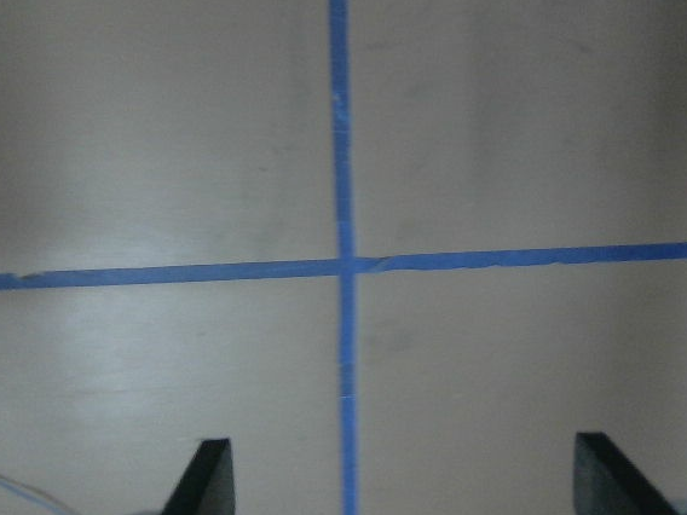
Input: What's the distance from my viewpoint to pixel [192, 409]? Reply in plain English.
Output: Looks like 13.9 in.
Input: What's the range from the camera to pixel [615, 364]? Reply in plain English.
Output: Roughly 13.8 in from the viewpoint.
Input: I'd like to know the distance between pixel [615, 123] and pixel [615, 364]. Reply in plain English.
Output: 5.9 in
